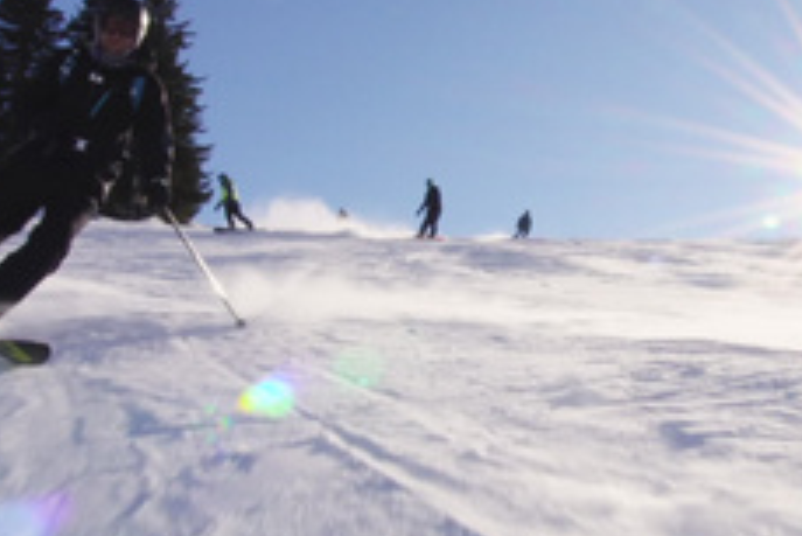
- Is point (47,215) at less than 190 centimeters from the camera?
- No.
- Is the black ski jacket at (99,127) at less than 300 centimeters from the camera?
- No.
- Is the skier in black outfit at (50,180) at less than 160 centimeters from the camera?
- No.
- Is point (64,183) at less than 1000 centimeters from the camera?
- Yes.
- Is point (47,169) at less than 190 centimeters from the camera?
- No.
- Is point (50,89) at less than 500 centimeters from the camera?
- Yes.
